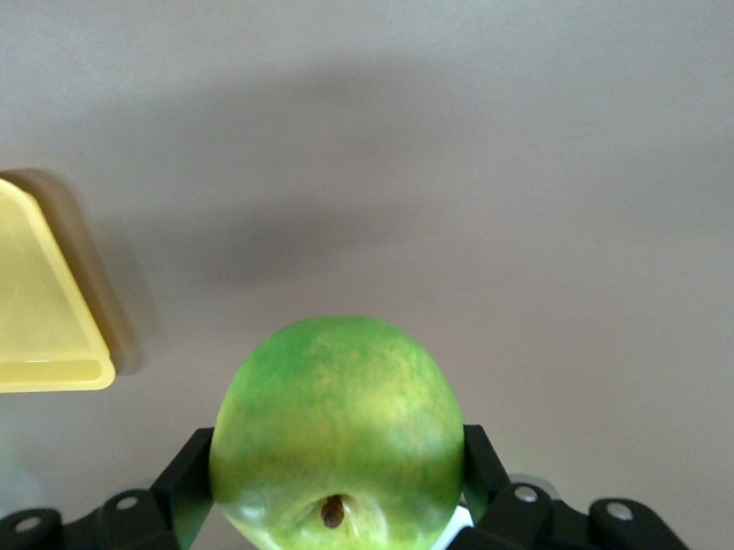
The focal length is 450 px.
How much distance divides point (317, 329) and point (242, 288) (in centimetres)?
36.6

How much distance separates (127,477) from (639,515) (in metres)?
0.764

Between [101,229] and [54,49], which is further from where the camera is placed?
[101,229]

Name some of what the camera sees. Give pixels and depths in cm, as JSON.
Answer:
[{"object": "tray", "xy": [39, 320], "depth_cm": 52.6}, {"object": "apple", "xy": [338, 423], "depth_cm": 11.4}]

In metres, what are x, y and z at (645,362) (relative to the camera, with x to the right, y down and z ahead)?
(0.305, 0.095, 0.488)

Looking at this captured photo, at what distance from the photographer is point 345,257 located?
17.82 inches

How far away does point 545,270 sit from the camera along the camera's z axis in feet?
1.450

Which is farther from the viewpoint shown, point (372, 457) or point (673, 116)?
point (673, 116)

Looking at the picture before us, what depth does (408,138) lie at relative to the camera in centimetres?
38.9

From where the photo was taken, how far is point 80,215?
453mm

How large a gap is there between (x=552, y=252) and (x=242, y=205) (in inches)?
12.03

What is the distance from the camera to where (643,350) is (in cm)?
47.9

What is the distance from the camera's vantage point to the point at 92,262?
481 millimetres

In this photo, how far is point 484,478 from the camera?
4.61 inches

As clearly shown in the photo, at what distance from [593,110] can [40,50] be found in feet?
1.545

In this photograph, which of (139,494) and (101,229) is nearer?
(139,494)

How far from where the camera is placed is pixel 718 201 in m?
0.394

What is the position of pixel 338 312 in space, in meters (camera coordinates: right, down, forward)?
(-0.034, 0.039, 0.487)
